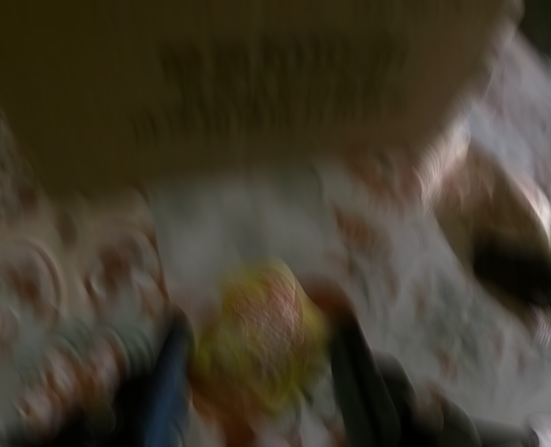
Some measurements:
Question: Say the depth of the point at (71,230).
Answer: I'd say 20.9 centimetres.

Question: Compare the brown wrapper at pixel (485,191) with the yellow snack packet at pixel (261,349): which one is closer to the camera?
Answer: The yellow snack packet is in front.

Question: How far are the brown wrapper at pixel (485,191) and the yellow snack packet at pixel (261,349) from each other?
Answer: 10.2 centimetres or so.

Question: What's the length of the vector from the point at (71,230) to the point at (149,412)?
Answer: Just about 16.0 centimetres.

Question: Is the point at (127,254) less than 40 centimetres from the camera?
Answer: yep

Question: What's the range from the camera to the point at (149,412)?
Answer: It's about 7.5 centimetres away.

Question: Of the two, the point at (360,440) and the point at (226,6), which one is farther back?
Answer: The point at (226,6), I'd say.

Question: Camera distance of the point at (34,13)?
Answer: 11.2 centimetres, roughly.

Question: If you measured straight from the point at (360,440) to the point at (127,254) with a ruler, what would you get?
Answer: Best guess: 15.8 centimetres.

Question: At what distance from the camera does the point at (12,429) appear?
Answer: 15.5 centimetres or so.

